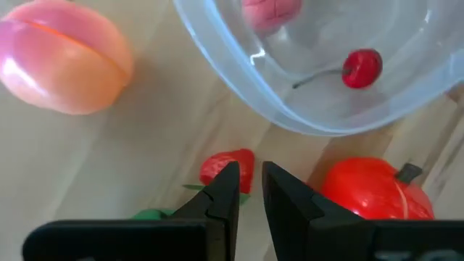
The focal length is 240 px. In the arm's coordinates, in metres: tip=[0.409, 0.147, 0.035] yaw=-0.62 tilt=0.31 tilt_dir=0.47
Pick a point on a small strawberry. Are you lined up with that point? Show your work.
Small strawberry: pixel (246, 162)
Where the gripper would land: (243, 160)
Gap right in the picture ≈ 0.001 m
Gap up in the picture ≈ 0.000 m
Picture right, in the arm's axes = (cos(yaw), sin(yaw)) = (cos(-0.62), sin(-0.62)) = (0.814, -0.581)
Picture up, in the arm's axes = (-sin(yaw), cos(yaw)) = (0.581, 0.814)
Move = gap right * picture right + gap up * picture up = 0.001 * (0.814, -0.581) + 0.000 * (0.581, 0.814) = (0.001, -0.001) m
Goal = tip + move = (0.409, 0.147) + (0.001, -0.001) = (0.410, 0.146) m
Length of the move = sqrt(0.001^2 + (-0.001)^2) = 0.001 m
Lined up (within 0.02 m)? 0.001 < 0.02, so yes
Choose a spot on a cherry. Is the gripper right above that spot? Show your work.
Cherry: pixel (362, 68)
Where the gripper would land: (243, 160)
Gap right in the picture ≈ 0.075 m
Gap up in the picture ≈ 0.056 m
Picture right, in the arm's axes = (cos(yaw), sin(yaw)) = (cos(-0.62), sin(-0.62)) = (0.814, -0.581)
Picture up, in the arm's axes = (-sin(yaw), cos(yaw)) = (0.581, 0.814)
Move = gap right * picture right + gap up * picture up = 0.075 * (0.814, -0.581) + 0.056 * (0.581, 0.814) = (0.094, 0.002) m
Goal = tip + move = (0.409, 0.147) + (0.094, 0.002) = (0.503, 0.149) m
Length of the move = sqrt(0.094^2 + 0.002^2) = 0.094 m
Lined up (within 0.02 m)? 0.094 >= 0.02, so no
